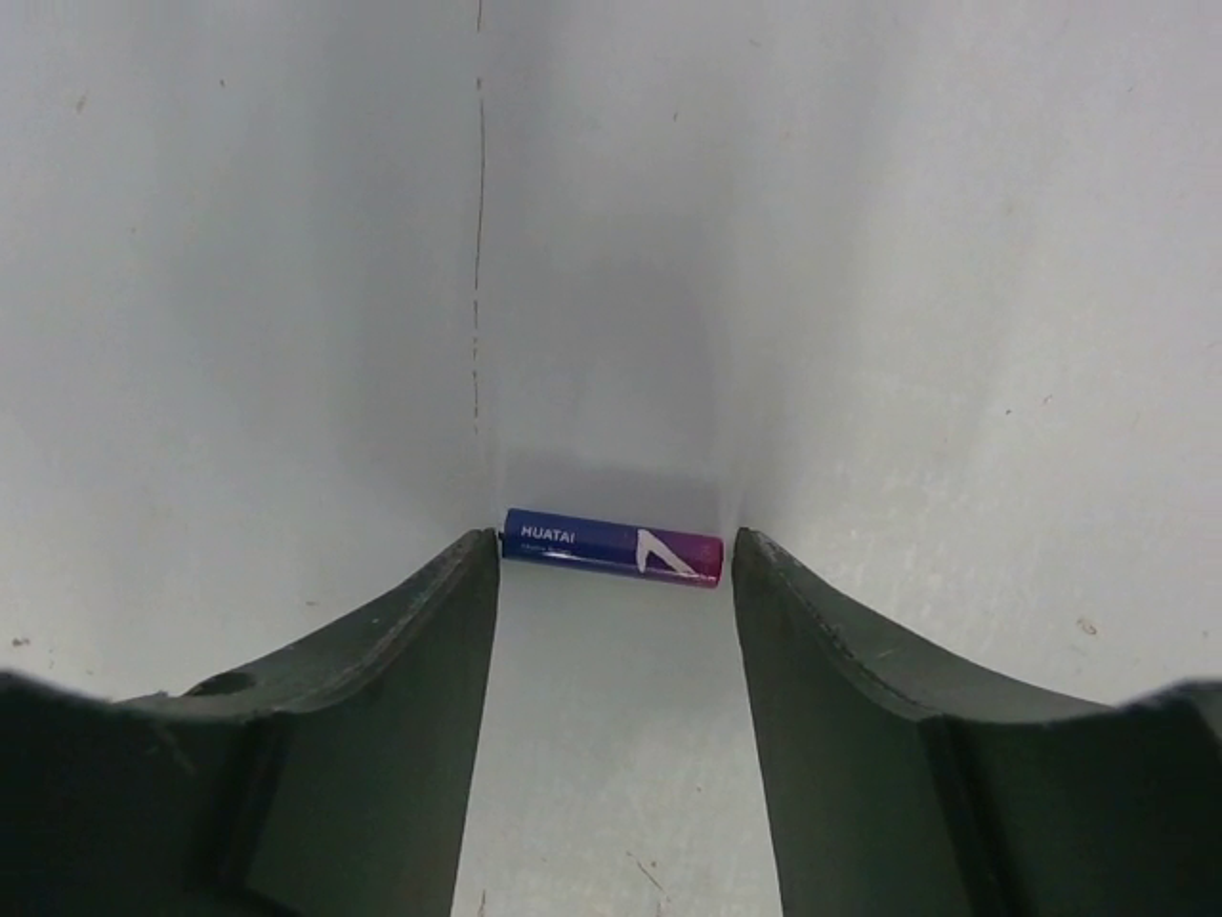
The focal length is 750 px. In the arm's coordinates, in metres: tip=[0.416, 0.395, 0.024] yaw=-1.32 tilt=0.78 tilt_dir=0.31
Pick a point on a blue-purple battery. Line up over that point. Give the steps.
Blue-purple battery: pixel (600, 545)
Spot straight below the gripper: (612, 548)
Error right in the picture: about -0.003 m
Error up in the picture: about 0.002 m
Picture right, in the arm's axes = (cos(yaw), sin(yaw)) = (cos(-1.32), sin(-1.32)) = (0.248, -0.969)
Picture up, in the arm's axes = (-sin(yaw), cos(yaw)) = (0.969, 0.248)
Move = error right * picture right + error up * picture up = -0.003 * (0.248, -0.969) + 0.002 * (0.969, 0.248) = (0.001, 0.003) m
Goal = tip + move = (0.416, 0.395) + (0.001, 0.003) = (0.417, 0.398) m
Distance to move = sqrt(0.001^2 + 0.003^2) = 0.003 m
Lined up before the move (within 0.02 m)? 0.003 < 0.02, so yes
